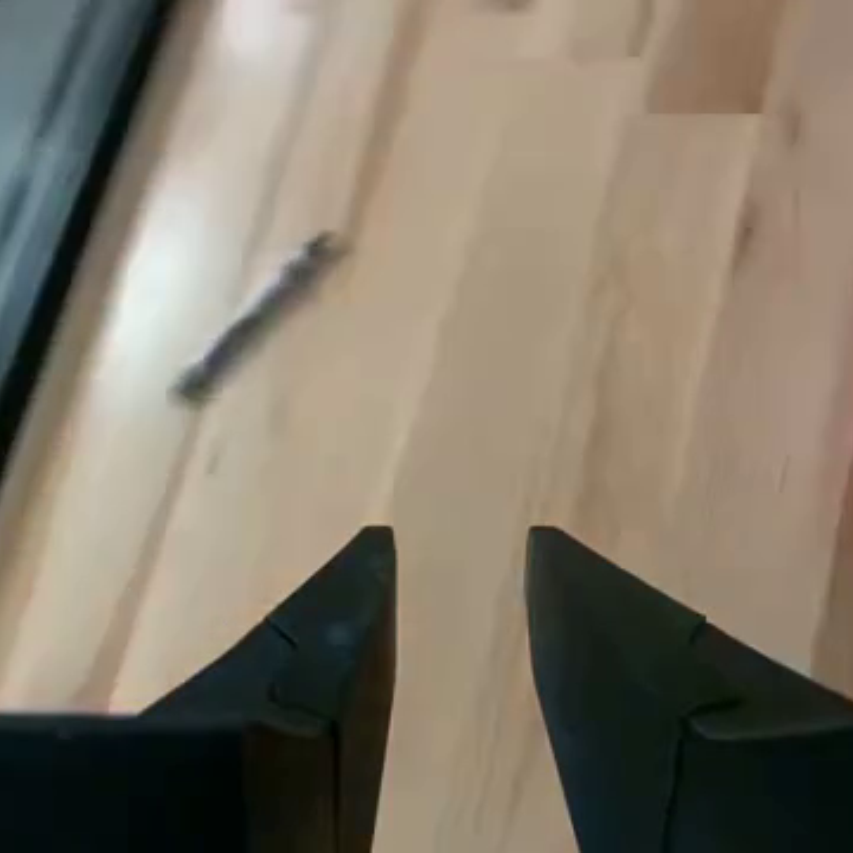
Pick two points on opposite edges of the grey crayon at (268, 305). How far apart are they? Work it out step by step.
True span ~ 8.9 cm
Opposite edges: (182, 397), (334, 237)
Span in the image = sqrt((334 - 182)**2 + (397 - 237)**2) = 221 px
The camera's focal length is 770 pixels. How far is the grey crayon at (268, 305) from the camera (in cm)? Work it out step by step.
Depth = focal length * true span / span in the image = 770 * 8.9 / 221 = 31.0 cm
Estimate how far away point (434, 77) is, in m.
0.306
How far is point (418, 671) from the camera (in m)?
0.248
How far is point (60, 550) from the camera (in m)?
0.319
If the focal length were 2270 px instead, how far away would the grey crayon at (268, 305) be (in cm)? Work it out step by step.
Depth = focal length * true span / span in the image = 2270 * 8.9 / 221 = 91.4 cm
